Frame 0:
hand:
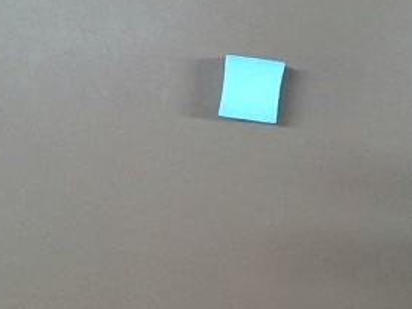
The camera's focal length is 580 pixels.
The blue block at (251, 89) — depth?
57.8cm.
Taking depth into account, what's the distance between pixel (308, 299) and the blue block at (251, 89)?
25.5cm.
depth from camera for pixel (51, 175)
66.0cm.
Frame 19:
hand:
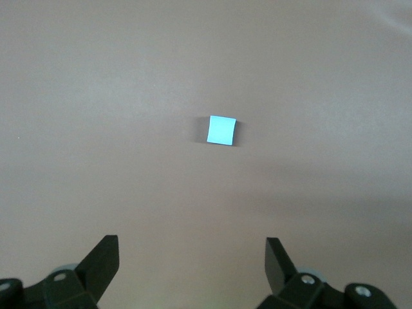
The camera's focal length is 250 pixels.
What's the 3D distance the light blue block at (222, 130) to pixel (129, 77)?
27.7cm.
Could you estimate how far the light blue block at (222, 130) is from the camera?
57.8cm.
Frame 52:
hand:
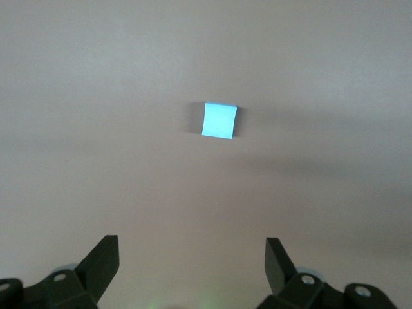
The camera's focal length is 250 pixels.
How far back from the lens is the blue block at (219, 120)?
46.9cm.
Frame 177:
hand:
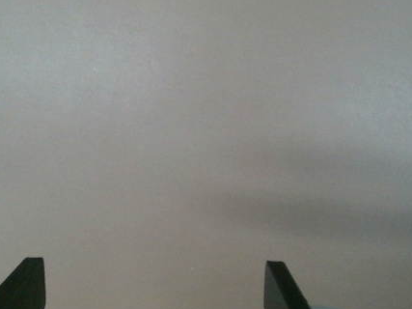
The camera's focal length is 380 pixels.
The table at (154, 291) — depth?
60.3cm.
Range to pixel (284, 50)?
56.4cm.
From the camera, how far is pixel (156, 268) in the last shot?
59.8cm.
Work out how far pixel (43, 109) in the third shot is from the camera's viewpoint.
53.2cm.
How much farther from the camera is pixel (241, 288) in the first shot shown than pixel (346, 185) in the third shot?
10.5cm.
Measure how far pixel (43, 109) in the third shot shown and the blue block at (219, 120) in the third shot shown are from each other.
38.1cm.
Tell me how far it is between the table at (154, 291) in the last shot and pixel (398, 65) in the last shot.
51.1cm.
